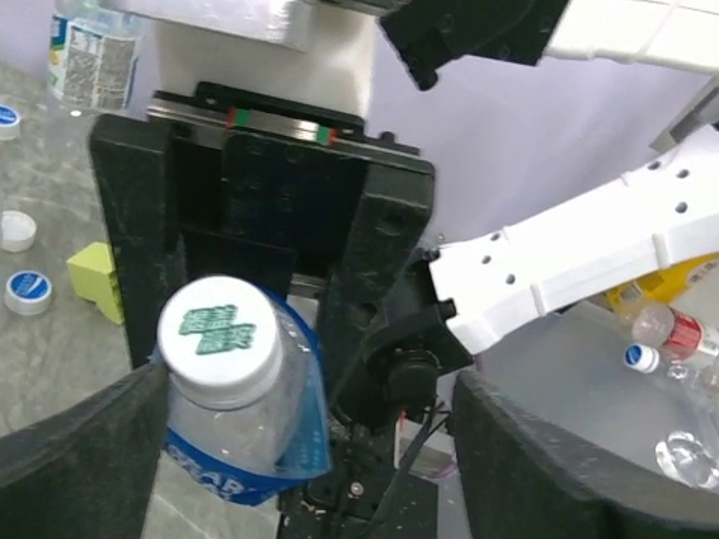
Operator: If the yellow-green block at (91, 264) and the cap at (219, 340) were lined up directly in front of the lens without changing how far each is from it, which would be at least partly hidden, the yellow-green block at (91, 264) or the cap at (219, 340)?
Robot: the yellow-green block
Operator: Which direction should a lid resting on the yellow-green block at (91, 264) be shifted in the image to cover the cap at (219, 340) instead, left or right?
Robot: right
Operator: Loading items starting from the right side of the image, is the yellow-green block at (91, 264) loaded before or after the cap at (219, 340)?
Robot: after
